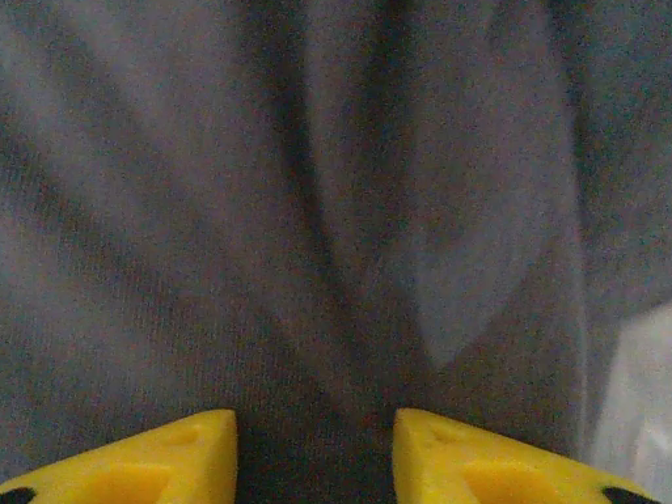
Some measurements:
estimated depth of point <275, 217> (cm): 9.7
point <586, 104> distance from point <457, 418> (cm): 6.3
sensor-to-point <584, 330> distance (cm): 10.0
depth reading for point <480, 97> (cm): 9.4
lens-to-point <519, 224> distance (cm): 9.8
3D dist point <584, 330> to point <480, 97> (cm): 4.9
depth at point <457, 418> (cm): 10.2
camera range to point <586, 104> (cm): 9.1
